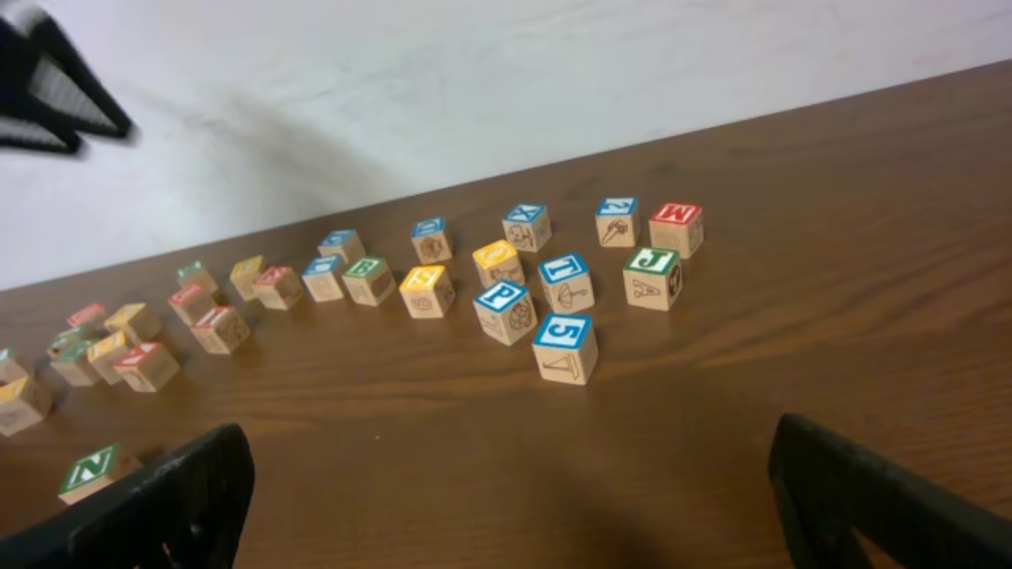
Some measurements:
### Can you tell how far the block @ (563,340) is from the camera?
303mm

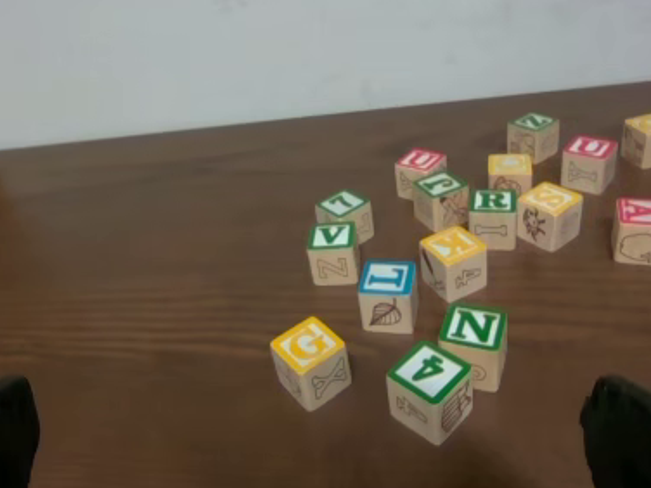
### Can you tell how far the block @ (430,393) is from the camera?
255mm

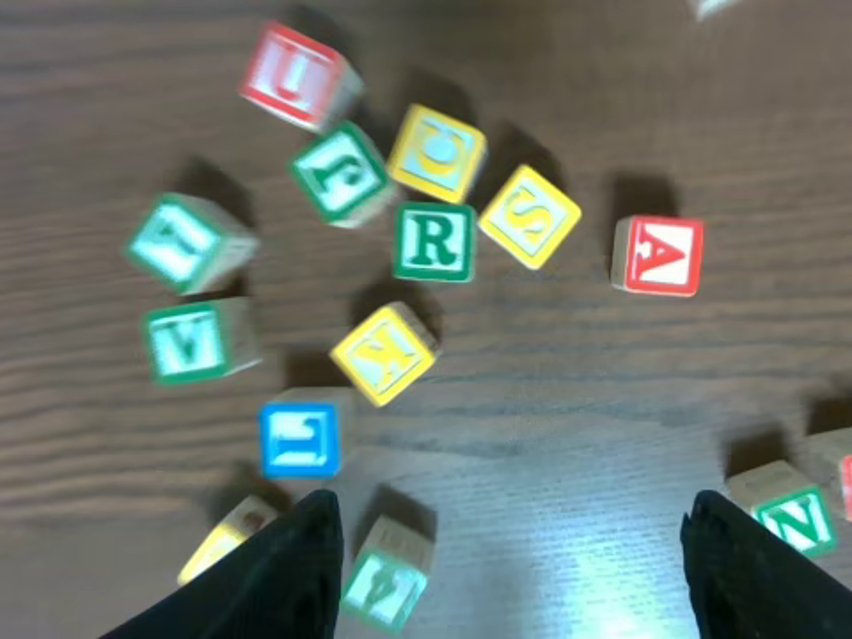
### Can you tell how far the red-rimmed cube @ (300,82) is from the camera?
218mm

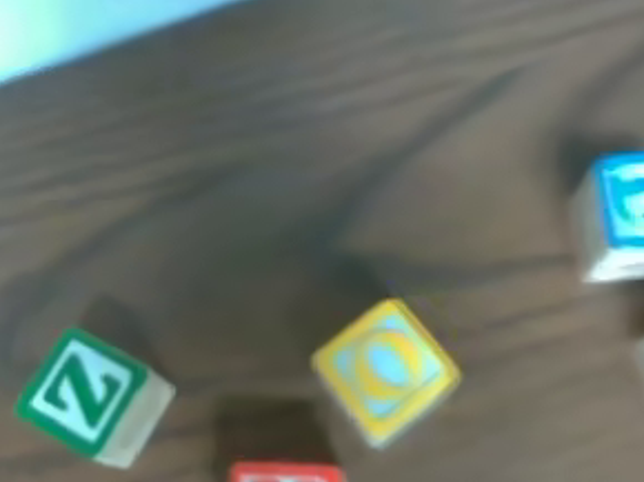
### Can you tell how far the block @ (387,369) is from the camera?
201mm

